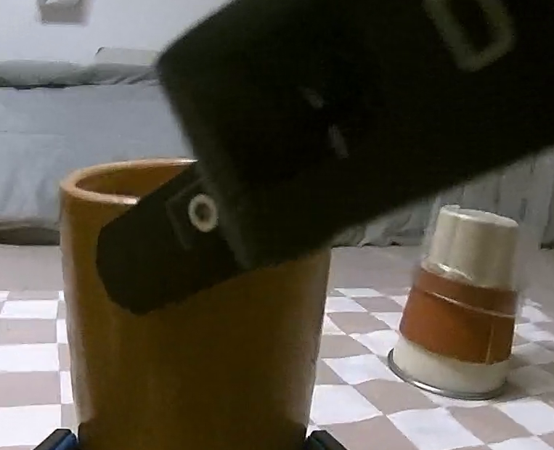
Q1. What's the distance from my viewpoint to point column 404, row 258, in centimeters?
A1. 108.4

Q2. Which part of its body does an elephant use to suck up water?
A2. An elephant uses its trunk to suck up water.

Q3. From where this photo was taken, how far away is the brown ceramic cup @ column 193, row 366, in centimeters?
A3. 10.9

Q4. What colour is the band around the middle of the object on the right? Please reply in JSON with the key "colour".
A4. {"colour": "reddish-brown"}

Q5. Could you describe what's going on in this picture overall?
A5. A dark, blurry object is held up close to the camera, in front of a tall brown cup. Off to the right, a brown-and-white cup-shaped item stands on a checked surface. Behind them is what looks like a bed with grey covers against a pale wall.

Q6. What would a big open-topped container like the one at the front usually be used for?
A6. Holding drinks or small items

Q7. How do point column 535, row 410 and point column 65, row 25 compare, which is closer to the camera?
A7. point column 535, row 410

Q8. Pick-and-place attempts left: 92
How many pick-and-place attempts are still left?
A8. There are 92 pick-and-place attempts left.

